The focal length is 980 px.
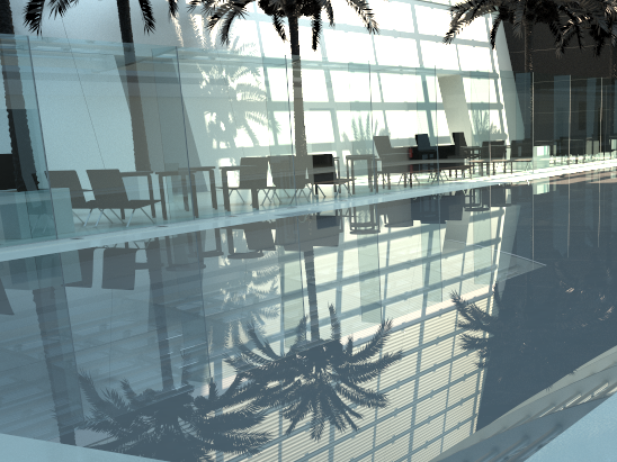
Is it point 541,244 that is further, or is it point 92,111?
point 92,111

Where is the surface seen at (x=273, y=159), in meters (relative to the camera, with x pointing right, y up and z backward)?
(-0.61, 1.24, -18.40)

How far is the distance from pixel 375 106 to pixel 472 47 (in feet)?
66.2

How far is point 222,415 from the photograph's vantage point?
4.77 m

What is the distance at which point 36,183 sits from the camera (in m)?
14.1

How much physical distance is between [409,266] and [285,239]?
358 centimetres

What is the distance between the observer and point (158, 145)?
52.6ft

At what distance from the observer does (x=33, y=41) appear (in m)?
14.2

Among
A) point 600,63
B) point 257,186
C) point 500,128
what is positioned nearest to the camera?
point 257,186

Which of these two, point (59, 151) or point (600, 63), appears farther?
point (600, 63)

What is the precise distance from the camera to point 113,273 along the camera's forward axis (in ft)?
34.8

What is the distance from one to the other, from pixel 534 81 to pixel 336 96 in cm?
989

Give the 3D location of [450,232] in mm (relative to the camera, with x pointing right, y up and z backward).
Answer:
(1872, -8, -13117)

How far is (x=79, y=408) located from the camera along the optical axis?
16.7 ft

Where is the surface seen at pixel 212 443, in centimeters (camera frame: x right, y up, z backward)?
(-43, -93, -432)

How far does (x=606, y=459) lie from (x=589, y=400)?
93 cm

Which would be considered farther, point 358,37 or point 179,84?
point 358,37

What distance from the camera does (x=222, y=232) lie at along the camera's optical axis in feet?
48.6

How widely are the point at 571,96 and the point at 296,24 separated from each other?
30.0 feet

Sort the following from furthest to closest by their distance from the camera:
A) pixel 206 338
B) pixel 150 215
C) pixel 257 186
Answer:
pixel 257 186
pixel 150 215
pixel 206 338

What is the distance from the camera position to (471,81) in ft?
81.6

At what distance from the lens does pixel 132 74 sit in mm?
15653

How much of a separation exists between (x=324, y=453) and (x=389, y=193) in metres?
17.3
